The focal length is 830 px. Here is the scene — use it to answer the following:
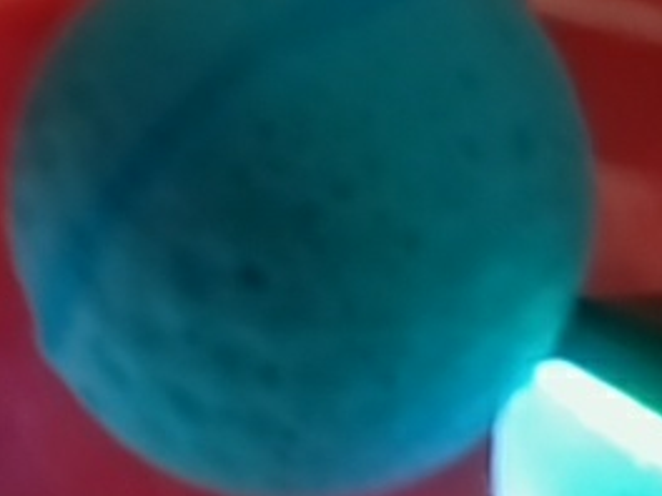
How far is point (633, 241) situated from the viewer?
10.4 centimetres

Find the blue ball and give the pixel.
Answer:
(299, 191)

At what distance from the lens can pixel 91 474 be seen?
0.313ft

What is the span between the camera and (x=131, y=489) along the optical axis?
0.096 m

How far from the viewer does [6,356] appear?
0.308ft
